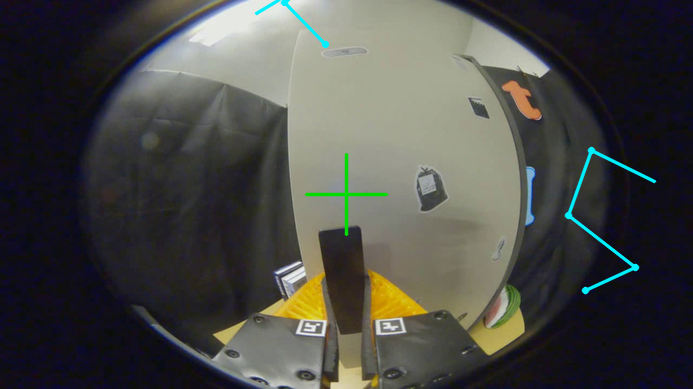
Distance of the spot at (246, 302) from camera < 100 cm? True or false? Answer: True
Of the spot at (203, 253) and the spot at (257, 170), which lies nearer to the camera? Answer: spot at (203, 253)
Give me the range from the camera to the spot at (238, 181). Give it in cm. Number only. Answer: 71.9
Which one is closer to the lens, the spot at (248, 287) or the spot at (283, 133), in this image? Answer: spot at (248, 287)
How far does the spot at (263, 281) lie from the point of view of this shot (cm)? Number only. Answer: 73.5
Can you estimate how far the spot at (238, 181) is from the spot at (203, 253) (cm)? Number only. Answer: 41.7
